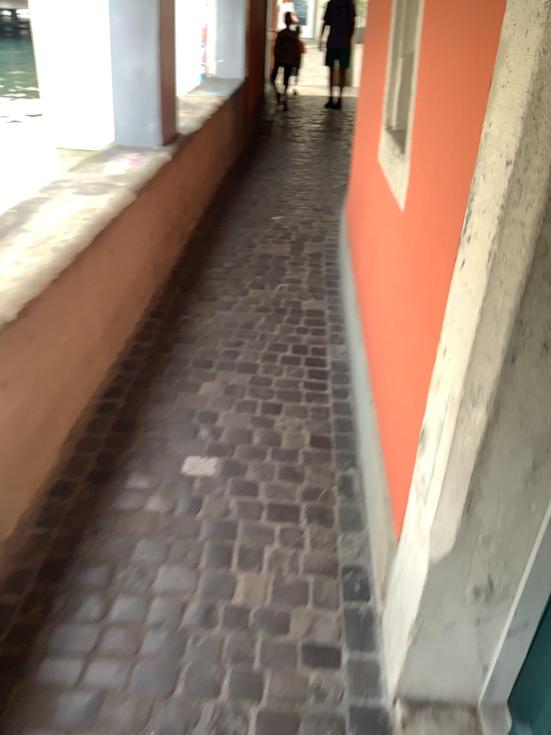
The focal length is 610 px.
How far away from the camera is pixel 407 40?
2109 millimetres

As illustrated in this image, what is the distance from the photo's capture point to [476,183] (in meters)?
1.00

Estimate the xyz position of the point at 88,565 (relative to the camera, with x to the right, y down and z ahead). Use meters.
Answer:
(-0.51, 0.57, 1.71)

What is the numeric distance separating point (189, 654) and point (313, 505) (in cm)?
62

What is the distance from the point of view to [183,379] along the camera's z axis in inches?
100

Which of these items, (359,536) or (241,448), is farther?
(241,448)

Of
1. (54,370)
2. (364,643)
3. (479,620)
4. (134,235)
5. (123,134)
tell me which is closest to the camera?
(479,620)

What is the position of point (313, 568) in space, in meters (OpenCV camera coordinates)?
(0.11, 0.59, 1.73)

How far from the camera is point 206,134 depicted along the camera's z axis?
4594 mm

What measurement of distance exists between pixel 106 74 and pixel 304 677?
3.05 metres

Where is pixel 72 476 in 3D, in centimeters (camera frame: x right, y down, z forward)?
(-67, 38, 202)

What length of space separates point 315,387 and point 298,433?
1.04 feet

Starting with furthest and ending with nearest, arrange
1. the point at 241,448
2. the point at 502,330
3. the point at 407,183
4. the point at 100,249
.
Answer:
the point at 100,249, the point at 241,448, the point at 407,183, the point at 502,330

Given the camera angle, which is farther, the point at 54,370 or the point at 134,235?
the point at 134,235

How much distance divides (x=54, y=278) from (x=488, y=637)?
157 cm

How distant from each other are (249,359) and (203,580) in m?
1.19

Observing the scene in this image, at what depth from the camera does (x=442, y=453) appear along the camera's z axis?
110 cm

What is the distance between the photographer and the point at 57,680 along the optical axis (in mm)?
1420

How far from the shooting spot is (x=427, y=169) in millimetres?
1424

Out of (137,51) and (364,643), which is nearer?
(364,643)

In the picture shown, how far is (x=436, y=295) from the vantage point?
1.28 meters

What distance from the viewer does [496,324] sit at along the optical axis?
937 millimetres

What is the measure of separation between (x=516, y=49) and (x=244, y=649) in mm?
1377
